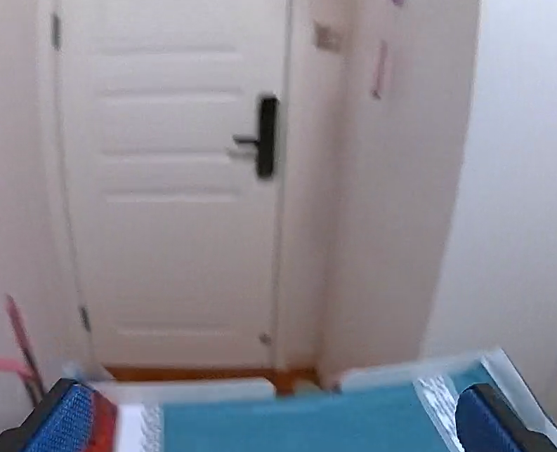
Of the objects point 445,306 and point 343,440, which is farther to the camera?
point 445,306

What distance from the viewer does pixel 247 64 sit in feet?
4.367

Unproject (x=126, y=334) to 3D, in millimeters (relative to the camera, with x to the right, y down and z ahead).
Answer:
(-626, 435, 1636)

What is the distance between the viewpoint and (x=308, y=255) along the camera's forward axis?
5.285 feet

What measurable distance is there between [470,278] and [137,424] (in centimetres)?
65.5

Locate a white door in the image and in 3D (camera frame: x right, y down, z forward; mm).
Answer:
(176, 112), at (-334, -382, 1357)

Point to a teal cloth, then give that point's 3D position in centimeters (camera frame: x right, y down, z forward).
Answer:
(297, 442), at (2.8, 30.6, 55.1)

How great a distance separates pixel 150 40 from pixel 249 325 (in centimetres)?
114.8

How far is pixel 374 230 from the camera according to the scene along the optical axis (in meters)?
1.117

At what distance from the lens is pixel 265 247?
5.179 ft

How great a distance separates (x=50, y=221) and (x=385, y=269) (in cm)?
117.9

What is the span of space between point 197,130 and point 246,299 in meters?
0.676

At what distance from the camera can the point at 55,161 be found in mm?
1345

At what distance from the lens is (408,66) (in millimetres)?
880

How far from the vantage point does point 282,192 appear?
1506 mm

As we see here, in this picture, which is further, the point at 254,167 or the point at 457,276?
the point at 254,167

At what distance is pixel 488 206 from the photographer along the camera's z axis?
2.368 ft

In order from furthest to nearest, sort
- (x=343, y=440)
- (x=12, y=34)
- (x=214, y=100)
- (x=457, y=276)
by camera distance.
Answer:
(x=214, y=100) → (x=12, y=34) → (x=457, y=276) → (x=343, y=440)

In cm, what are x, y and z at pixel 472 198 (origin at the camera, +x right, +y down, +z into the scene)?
(34.7, -5.7, 71.2)
